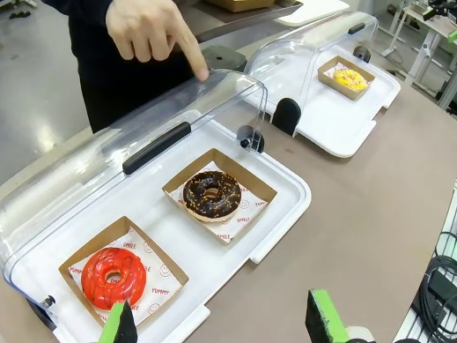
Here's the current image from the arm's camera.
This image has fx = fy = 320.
- Teleop here, how wide is the chocolate donut at pixel x=211, y=192 so I can set the jaws? (Unit: meters)
- I'd estimate 0.090 m.
- What's the straight distance from the chocolate donut at pixel x=211, y=192 over to the cardboard box at pixel x=352, y=94? (Unit: meters)
- I get 0.483 m.
- Which of these two is further from the camera: the red donut at pixel x=102, y=293, the cardboard box at pixel x=352, y=94?
- Farther: the cardboard box
